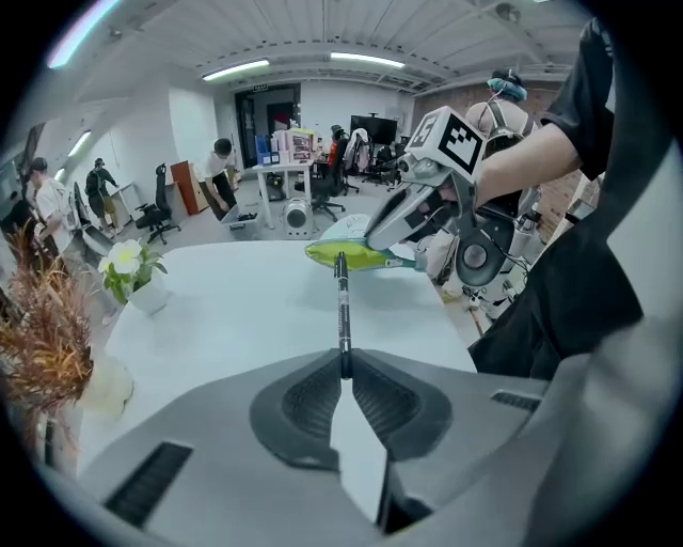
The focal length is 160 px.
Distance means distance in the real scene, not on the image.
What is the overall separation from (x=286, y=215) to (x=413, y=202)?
1.52m

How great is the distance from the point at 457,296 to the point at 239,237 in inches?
88.08

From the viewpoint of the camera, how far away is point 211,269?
303mm

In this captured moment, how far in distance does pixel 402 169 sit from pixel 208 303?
0.39 meters

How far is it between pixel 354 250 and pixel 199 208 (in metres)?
3.42

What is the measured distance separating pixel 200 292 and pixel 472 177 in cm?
46.3

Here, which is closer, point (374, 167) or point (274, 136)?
point (274, 136)

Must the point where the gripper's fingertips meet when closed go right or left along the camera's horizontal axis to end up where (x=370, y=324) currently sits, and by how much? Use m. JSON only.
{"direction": "right", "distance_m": 0.037}

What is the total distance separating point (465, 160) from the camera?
0.13 meters

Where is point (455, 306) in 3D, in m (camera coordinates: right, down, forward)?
(0.982, 0.295, 1.217)

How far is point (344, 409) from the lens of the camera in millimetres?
153

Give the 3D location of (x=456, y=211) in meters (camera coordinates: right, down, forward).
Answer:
(0.143, -0.077, 0.170)

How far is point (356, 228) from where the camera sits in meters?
0.31

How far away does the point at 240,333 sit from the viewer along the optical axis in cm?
21.1

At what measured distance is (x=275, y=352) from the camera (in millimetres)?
198

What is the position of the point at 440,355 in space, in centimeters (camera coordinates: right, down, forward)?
(14.6, 12.4, 20.2)

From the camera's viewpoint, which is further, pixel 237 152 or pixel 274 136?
pixel 237 152

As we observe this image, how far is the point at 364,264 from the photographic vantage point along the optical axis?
0.22 m

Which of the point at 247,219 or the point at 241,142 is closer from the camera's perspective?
the point at 247,219

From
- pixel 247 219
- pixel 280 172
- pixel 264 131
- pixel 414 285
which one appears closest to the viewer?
pixel 414 285

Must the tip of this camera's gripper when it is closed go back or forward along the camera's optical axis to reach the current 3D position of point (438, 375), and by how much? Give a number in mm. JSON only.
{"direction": "back", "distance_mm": 48}

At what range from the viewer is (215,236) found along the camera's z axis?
1719mm

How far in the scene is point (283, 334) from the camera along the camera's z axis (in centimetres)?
21.8

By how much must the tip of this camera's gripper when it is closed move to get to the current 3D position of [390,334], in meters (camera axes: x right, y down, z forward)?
(0.064, 0.041, 0.118)

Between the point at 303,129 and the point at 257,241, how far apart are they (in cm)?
169.5

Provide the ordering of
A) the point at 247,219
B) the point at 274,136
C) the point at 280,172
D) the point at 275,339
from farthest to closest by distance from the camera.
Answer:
the point at 280,172, the point at 247,219, the point at 274,136, the point at 275,339

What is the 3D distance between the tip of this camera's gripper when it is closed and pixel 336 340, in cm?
11.8
